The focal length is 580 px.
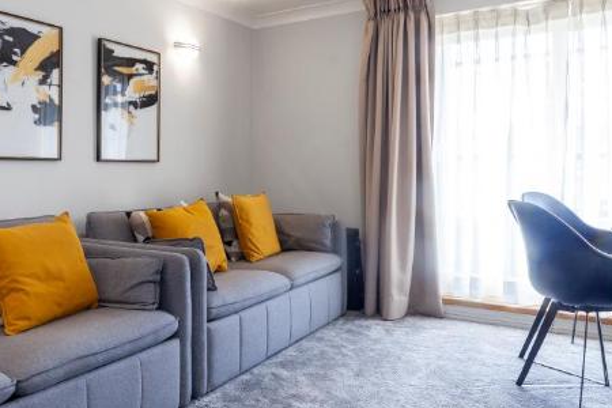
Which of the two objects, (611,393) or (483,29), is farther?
(483,29)

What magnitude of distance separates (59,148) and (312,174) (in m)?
2.31

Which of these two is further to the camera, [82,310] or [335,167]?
[335,167]

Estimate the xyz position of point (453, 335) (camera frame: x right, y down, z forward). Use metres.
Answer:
(0.95, 0.86, 4.19)

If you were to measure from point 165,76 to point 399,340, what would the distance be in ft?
7.99

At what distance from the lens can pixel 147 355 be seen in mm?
2517

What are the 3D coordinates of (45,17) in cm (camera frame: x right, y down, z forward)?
(-151, -108, 312)

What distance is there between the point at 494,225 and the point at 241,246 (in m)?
1.87

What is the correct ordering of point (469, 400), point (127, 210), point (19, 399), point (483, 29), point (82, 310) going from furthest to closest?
1. point (483, 29)
2. point (127, 210)
3. point (469, 400)
4. point (82, 310)
5. point (19, 399)

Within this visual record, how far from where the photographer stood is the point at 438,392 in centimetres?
314

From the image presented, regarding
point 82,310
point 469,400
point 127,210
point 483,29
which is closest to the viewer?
point 82,310

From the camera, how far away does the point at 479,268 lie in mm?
4611

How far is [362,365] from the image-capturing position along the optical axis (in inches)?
138

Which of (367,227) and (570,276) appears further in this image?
(367,227)

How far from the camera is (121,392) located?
236 cm

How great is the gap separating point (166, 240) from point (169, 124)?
1.17 meters

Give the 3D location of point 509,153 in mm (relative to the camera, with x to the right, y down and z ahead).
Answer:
(1419, -390, 4429)

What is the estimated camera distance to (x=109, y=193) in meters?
3.68

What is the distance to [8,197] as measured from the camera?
2.99 metres

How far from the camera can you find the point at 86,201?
3.50m

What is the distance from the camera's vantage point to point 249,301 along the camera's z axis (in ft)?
10.8

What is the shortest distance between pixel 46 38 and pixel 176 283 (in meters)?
1.62

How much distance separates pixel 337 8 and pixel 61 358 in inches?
147
